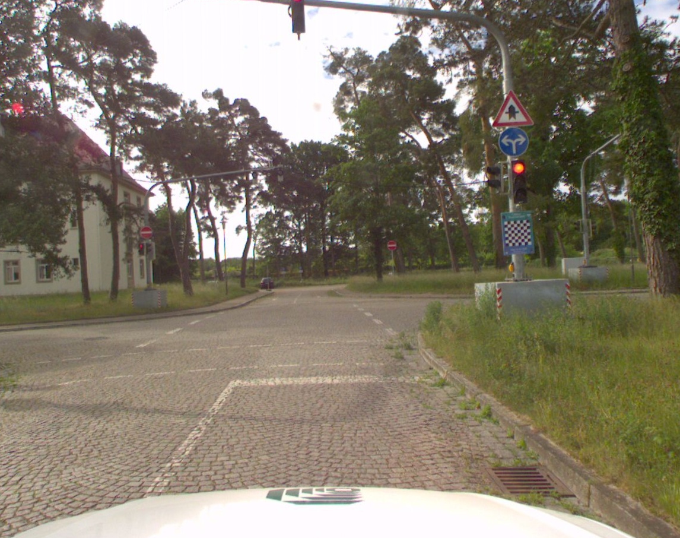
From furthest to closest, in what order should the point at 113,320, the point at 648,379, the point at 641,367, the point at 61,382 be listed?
the point at 113,320 > the point at 61,382 > the point at 641,367 > the point at 648,379

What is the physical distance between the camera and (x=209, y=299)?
34685mm

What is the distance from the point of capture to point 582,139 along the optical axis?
1599 inches

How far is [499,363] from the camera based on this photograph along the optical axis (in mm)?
7467

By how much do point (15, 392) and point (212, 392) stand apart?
4090 mm

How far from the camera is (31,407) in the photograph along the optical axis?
24.5 ft

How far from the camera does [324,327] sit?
52.1ft

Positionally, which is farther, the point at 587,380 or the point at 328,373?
the point at 328,373

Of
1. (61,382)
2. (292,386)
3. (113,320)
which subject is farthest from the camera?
(113,320)

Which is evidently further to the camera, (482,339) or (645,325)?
(645,325)

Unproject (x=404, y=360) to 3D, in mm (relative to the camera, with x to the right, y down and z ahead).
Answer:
(1090, 1552, 10056)

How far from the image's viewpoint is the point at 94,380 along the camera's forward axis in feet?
30.3

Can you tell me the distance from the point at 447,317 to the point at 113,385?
6.63 meters

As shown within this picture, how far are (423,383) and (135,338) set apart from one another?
10137 millimetres

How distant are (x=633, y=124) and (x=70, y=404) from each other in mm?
12010

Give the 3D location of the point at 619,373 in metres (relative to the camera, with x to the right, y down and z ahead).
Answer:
(2.98, 1.11, 6.39)

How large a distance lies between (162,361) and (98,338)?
6.38 m

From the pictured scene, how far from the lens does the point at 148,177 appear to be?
94.3 feet

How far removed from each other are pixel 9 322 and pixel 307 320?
1366 centimetres

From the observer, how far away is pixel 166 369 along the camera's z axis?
9888 mm

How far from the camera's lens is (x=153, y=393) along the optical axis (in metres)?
7.61

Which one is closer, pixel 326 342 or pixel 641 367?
pixel 641 367

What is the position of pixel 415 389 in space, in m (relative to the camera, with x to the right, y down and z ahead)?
(0.96, 1.57, 7.64)
